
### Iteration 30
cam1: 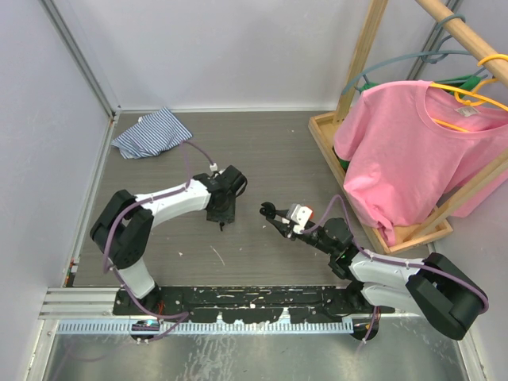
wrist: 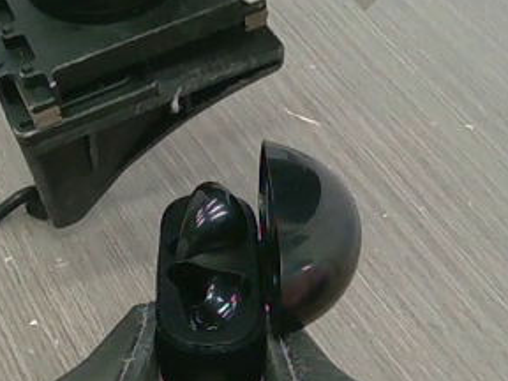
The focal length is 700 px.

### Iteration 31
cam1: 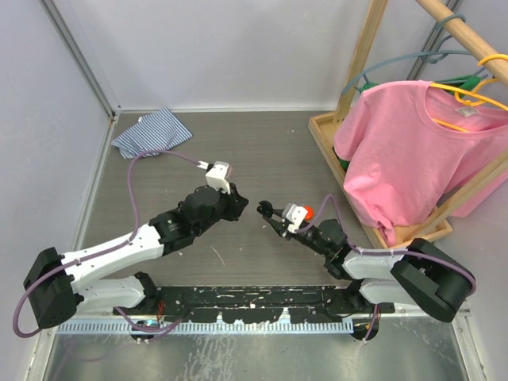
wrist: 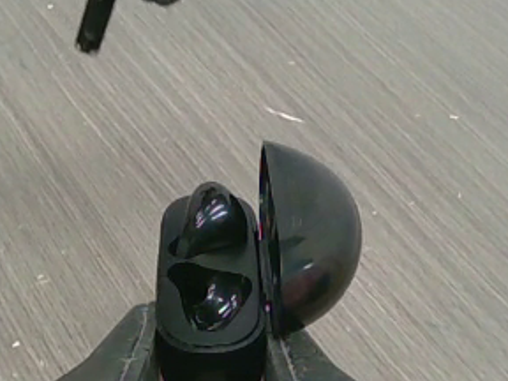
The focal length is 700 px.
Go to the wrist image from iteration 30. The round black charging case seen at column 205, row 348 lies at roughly 12.0cm from the camera.
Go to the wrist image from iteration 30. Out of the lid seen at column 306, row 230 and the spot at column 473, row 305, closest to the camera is the lid seen at column 306, row 230.
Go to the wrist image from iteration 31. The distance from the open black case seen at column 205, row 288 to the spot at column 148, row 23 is 34.3cm.
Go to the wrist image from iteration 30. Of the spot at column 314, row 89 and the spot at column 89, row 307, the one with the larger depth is the spot at column 314, row 89.
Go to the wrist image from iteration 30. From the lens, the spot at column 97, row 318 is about 29.2cm away.
